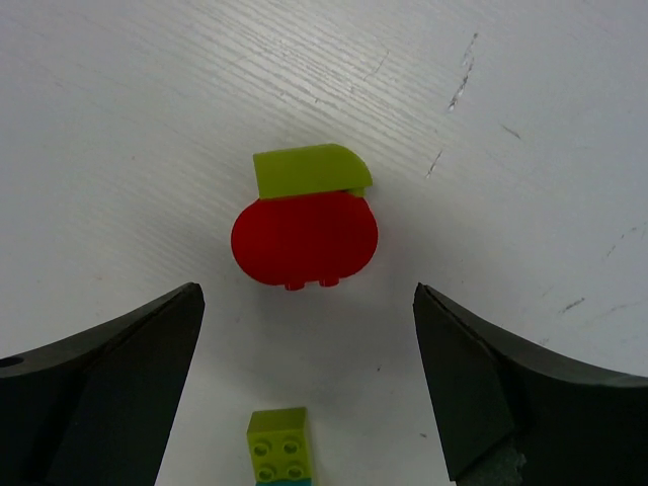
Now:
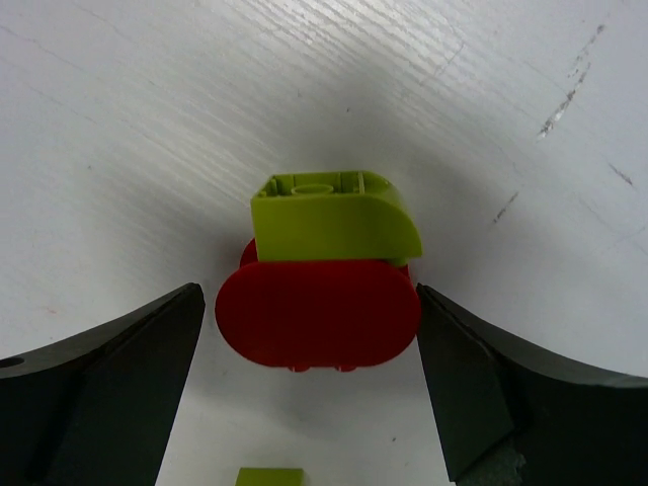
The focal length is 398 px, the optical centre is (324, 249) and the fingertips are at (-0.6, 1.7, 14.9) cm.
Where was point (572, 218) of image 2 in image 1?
[483, 166]
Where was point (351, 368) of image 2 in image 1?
[335, 281]
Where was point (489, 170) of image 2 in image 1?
[419, 136]
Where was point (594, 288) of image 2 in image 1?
[511, 218]
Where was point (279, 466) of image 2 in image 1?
[287, 406]
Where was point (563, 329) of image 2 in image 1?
[498, 254]
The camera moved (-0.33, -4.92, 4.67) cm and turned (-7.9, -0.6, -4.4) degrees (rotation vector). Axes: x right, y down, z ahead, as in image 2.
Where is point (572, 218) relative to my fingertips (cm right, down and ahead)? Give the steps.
Same point in image 1: (483, 166)
Lens distortion: small
With the camera's turn undone = (483, 166) rotated by (7.9, 0.6, 4.4) degrees = (502, 120)
Shift in y = 120 − 218 = -98 px
Pixels from centre = 120 − 249 = -129 px
Depth = (focal length × move down − pixels from centre × move ahead) / shift = (398 × (-4.92) − (-129) × 4.67) / (-98) = (-1958.16 − (-602.43)) / (-98) = -1355.73 / (-98) = 13.8 cm
Right of the camera = (x − centre x) × depth / focal length = (572 − 324) × 13.8 / 398 = 8.6 cm
Down from the camera = (y − centre y) × depth / focal length = (218 − 249) × 13.8 / 398 = -1.1 cm
From the fingertips = (right, down, depth) − fingertips = (8.6, -1.1, 13.8) − (-0.6, 1.7, 14.9) = (9.2, -2.8, -1.1) cm
Would closing now pinch that exact spot? no
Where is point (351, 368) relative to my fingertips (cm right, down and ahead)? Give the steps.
Same point in image 1: (335, 281)
Lens distortion: small
With the camera's turn undone = (335, 281) rotated by (7.9, 0.6, 4.4) degrees = (339, 227)
Shift in y = 227 − 368 = -141 px
Pixels from centre = 227 − 249 = -22 px
Depth = (focal length × move down − pixels from centre × move ahead) / shift = (398 × (-4.92) − (-22) × 4.67) / (-141) = (-1958.16 − (-102.74)) / (-141) = -1855.42 / (-141) = 13.2 cm
Right of the camera = (x − centre x) × depth / focal length = (351 − 324) × 13.2 / 398 = 0.9 cm
Down from the camera = (y − centre y) × depth / focal length = (368 − 249) × 13.2 / 398 = 3.9 cm
From the fingertips = (right, down, depth) − fingertips = (0.9, 3.9, 13.2) − (-0.6, 1.7, 14.9) = (1.5, 2.2, -1.7) cm
Would closing now pinch that exact spot? maybe
